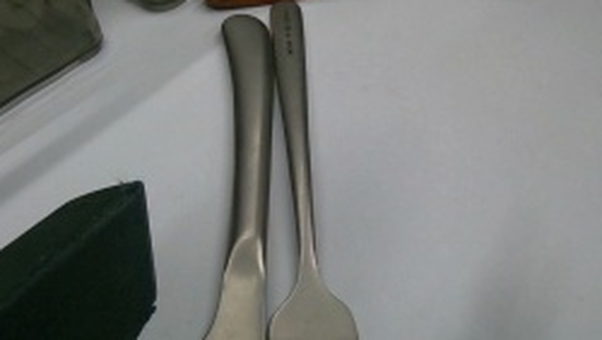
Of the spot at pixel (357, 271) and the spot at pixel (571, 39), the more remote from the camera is the spot at pixel (571, 39).
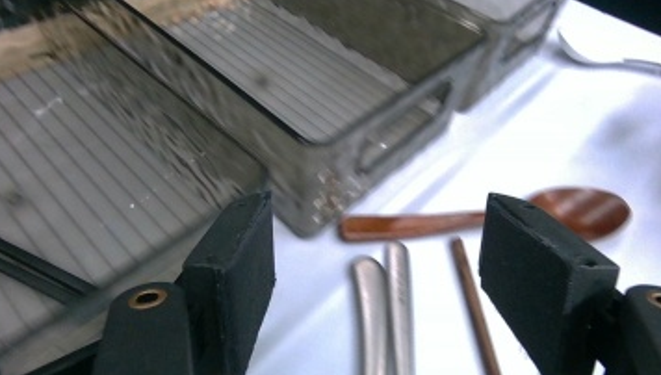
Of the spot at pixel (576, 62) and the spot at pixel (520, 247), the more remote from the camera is the spot at pixel (576, 62).
